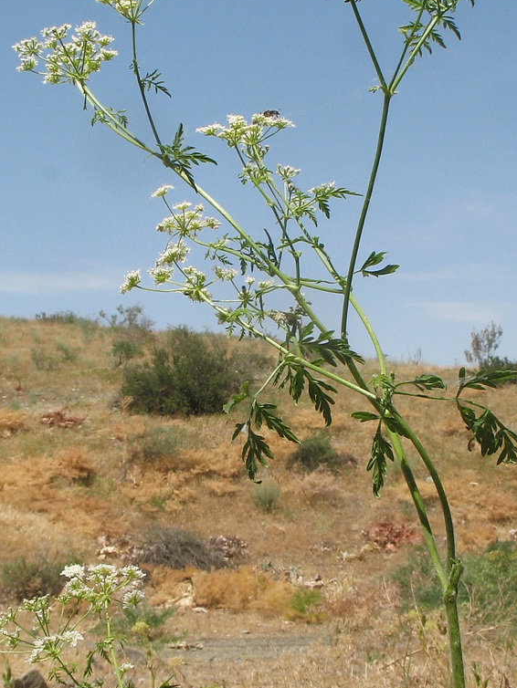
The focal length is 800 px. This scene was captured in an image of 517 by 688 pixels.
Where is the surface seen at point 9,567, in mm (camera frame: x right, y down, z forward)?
(-3200, 2862, 10533)

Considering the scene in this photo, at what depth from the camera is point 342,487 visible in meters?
16.4

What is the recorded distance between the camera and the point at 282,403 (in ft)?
67.6

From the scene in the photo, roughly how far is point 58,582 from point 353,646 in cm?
447

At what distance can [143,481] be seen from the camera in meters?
16.0

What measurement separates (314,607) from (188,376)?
1018 centimetres

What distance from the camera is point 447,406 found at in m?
21.2

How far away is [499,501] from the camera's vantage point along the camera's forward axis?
15.0 meters

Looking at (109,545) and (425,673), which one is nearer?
(425,673)

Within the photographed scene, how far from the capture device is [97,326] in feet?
98.4

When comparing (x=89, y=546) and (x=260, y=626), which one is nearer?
(x=260, y=626)

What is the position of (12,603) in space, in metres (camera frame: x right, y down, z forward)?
(-3.01, 3.17, 10.05)

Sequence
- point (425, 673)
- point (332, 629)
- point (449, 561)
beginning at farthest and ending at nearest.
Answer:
point (332, 629) → point (425, 673) → point (449, 561)

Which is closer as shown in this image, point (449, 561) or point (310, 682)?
point (449, 561)

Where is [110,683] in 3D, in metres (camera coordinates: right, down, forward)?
(-1.21, 2.77, 6.71)

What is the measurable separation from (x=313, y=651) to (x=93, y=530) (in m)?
6.35

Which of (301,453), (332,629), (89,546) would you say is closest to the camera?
(332,629)

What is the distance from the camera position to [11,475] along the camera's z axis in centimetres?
1517

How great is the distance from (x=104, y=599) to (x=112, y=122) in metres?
1.27

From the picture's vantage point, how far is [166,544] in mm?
12604

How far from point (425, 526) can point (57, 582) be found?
958 centimetres

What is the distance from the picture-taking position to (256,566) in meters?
12.9

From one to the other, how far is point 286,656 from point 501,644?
2441 mm
